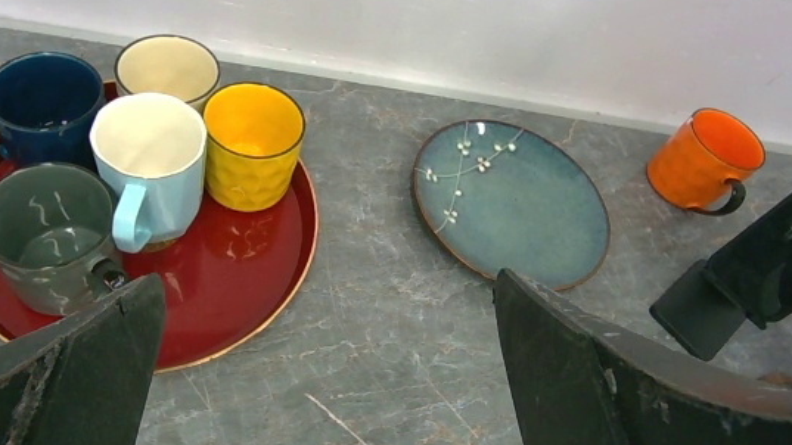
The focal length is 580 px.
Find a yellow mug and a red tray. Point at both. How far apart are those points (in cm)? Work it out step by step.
Yellow mug: at (254, 118), depth: about 52.8 cm
Red tray: at (236, 265), depth: about 50.3 cm
Gap across the image: about 13.3 cm
Depth gap = 52.8 - 50.3 = 2.5 cm
Straight-line distance = sqrt(gap across the image^2 + depth gap^2) = sqrt(13.3^2 + 2.5^2) = 13.5 cm
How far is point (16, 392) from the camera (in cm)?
8.2
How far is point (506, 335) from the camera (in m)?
0.140
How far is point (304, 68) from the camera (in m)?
0.671
